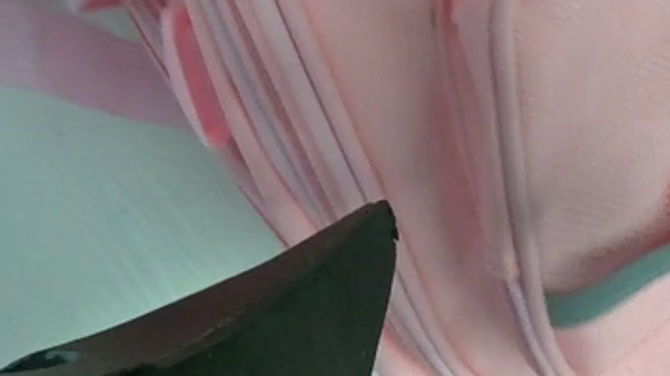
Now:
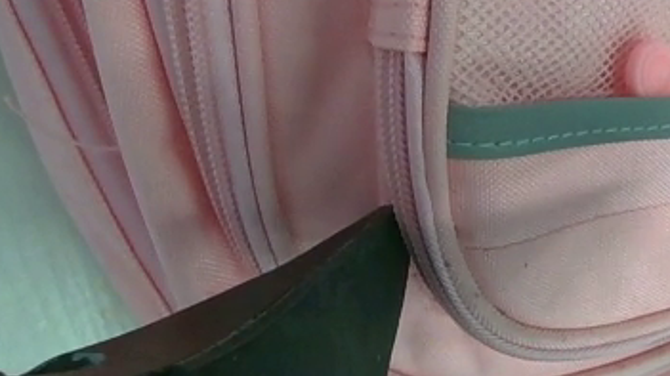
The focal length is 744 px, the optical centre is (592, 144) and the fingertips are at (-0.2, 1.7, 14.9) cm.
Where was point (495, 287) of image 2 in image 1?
out of view
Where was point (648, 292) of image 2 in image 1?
out of view
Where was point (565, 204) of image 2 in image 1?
[652, 317]
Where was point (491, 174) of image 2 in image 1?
[590, 327]
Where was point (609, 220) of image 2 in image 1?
out of view
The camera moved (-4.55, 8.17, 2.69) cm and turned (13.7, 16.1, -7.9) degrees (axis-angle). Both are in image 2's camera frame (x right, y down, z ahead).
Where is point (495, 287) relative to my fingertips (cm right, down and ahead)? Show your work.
In image 1: out of view, so can't triangulate
Depth by eye ≈ 15.1 cm
Right of the camera = (x − centre x) × depth / focal length = (495 − 592) × 15.1 / 744 = -2.0 cm
Down from the camera = (y − centre y) × depth / focal length = (287 − 144) × 15.1 / 744 = 2.9 cm
From the fingertips = (right, down, depth) − fingertips = (-2.0, 2.9, 15.1) − (-0.2, 1.7, 14.9) = (-1.8, 1.2, 0.2) cm
Between the fingers? yes
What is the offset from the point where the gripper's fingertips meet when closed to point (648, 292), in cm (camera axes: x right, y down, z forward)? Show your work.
In image 1: out of view, so can't triangulate
Depth by eye ≈ 19.0 cm
Right of the camera = (x − centre x) × depth / focal length = (648 − 592) × 19.0 / 744 = 1.4 cm
Down from the camera = (y − centre y) × depth / focal length = (292 − 144) × 19.0 / 744 = 3.8 cm
From the fingertips = (right, down, depth) − fingertips = (1.4, 3.8, 19.0) − (-0.2, 1.7, 14.9) = (1.6, 2.1, 4.1) cm
Between the fingers? no
